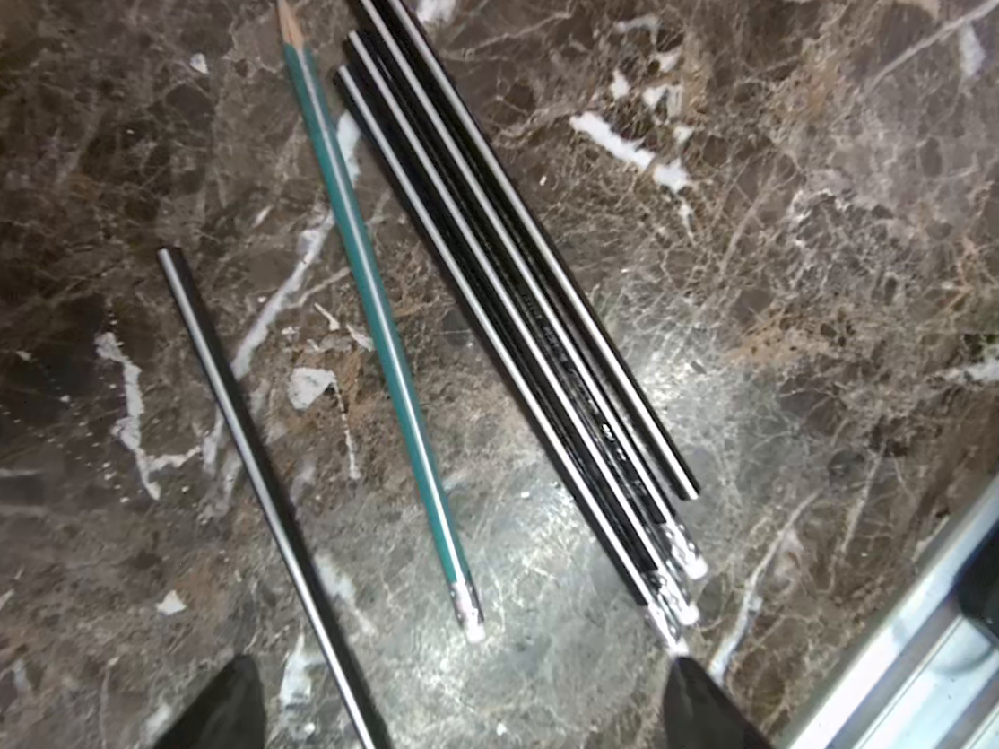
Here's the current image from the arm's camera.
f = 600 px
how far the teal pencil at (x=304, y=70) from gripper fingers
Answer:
5.8 in
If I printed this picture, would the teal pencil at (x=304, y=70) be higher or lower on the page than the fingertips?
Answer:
higher
